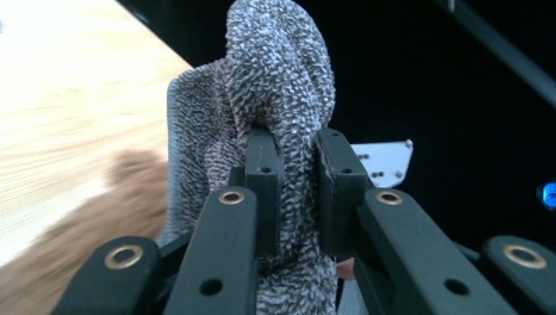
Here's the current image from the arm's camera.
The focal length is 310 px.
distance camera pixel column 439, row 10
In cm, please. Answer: About 88.3 cm
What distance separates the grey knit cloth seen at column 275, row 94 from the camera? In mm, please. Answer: About 105 mm
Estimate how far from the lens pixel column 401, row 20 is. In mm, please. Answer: About 914 mm
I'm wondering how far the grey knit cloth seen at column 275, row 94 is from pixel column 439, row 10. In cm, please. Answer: About 99.6 cm
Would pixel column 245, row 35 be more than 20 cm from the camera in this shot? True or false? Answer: False
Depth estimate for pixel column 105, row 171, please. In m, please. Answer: About 0.305 m
